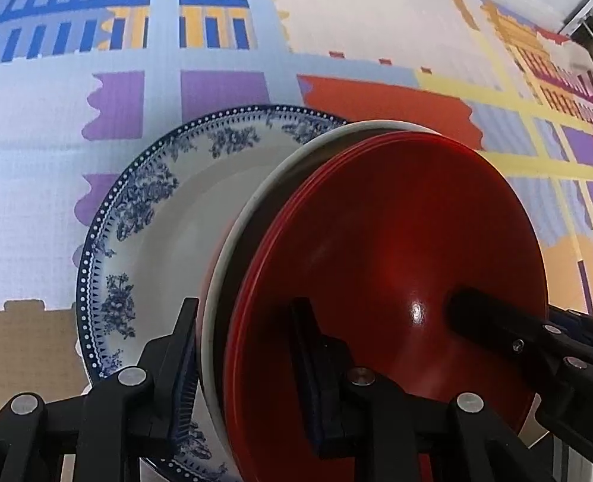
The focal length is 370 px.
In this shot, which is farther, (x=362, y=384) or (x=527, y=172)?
(x=527, y=172)

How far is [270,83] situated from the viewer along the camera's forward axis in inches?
9.57

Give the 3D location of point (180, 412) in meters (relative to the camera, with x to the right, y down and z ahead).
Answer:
(-0.024, 0.038, 0.071)

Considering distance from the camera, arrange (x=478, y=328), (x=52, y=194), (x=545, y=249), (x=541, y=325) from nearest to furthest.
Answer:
(x=541, y=325)
(x=478, y=328)
(x=52, y=194)
(x=545, y=249)

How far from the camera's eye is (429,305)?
141mm

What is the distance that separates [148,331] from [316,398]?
10.3 cm

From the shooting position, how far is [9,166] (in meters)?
0.167

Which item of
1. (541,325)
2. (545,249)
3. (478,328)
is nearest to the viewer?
(541,325)

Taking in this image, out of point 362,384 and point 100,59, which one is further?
point 100,59

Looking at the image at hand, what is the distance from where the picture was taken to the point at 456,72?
1.065 feet

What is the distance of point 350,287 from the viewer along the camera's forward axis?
0.133m

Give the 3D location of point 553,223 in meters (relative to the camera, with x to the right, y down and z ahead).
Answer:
(0.262, -0.012, 0.302)

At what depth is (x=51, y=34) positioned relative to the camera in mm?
202

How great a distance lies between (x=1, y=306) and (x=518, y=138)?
0.455 meters

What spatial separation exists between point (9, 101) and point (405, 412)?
0.275 metres

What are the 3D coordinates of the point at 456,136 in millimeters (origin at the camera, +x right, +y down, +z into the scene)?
(141, -87, 287)

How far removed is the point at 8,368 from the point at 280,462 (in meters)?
0.148

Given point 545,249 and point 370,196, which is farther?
point 545,249

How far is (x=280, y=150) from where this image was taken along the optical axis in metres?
0.200

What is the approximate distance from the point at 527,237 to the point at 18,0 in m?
0.402

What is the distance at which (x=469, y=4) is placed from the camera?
40.3 centimetres

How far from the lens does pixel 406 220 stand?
129 millimetres

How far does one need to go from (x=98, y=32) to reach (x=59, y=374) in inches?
9.50
